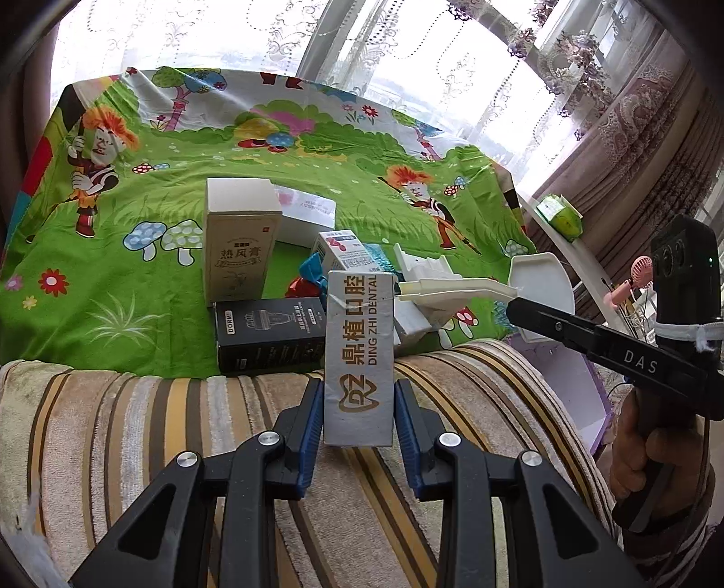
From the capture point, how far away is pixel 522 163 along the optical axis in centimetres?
76.6

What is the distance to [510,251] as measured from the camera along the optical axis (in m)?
0.515

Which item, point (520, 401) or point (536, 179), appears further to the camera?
point (536, 179)

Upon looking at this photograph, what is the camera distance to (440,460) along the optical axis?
73mm

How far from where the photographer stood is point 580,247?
2.502 feet

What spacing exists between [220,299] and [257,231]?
7.2 centimetres

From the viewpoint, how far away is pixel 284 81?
44.3 centimetres

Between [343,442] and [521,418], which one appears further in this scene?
[521,418]

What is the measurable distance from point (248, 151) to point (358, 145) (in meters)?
0.245

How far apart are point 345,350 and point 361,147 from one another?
1.844 feet

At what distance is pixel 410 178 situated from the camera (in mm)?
552

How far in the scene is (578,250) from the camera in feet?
2.219

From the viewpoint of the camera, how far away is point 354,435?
10.7 centimetres

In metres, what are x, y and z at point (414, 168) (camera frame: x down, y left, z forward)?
(-0.331, -0.132, 0.571)

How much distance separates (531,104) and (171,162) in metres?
0.978

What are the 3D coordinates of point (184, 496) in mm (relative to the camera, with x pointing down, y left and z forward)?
(47, 44, 50)

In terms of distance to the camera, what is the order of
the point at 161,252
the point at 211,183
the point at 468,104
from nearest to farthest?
1. the point at 211,183
2. the point at 161,252
3. the point at 468,104
